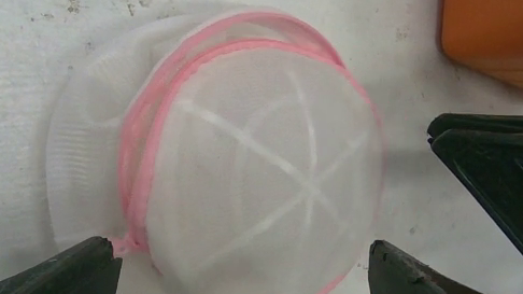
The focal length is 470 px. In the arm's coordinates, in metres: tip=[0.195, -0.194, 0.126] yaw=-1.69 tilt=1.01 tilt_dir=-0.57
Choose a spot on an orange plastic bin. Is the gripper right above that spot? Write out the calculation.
Orange plastic bin: pixel (507, 38)
Where the gripper would land: (179, 235)
Gap right in the image ≈ 0.241 m
Gap up in the image ≈ 0.124 m
Image right, in the arm's axes = (cos(yaw), sin(yaw)) = (cos(-1.69), sin(-1.69)) = (-0.119, -0.993)
Image up, in the arm's axes = (-sin(yaw), cos(yaw)) = (0.993, -0.119)
Move = gap right × image right + gap up × image up = 0.241 × (-0.119, -0.993) + 0.124 × (0.993, -0.119) = (0.094, -0.254) m
Target = tip + move = (0.195, -0.194) + (0.094, -0.254) = (0.289, -0.448) m
Distance to move = √(0.094² + (-0.254)²) = 0.271 m
Lined up (within 0.02 m)? 0.271 ≥ 0.02, so no
